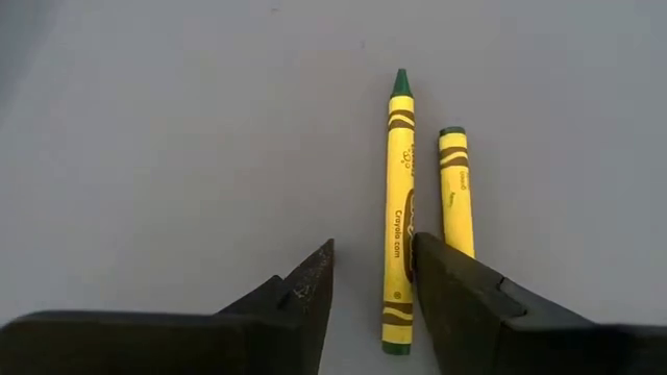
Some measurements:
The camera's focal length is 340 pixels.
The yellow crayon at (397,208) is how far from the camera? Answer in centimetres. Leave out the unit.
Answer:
10.0
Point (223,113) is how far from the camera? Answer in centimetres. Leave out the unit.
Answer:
11.1
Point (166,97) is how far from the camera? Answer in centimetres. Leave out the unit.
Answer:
11.2
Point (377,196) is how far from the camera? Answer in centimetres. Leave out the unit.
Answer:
10.7
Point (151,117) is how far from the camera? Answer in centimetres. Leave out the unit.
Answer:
11.1
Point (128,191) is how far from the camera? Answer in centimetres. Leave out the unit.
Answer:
10.6
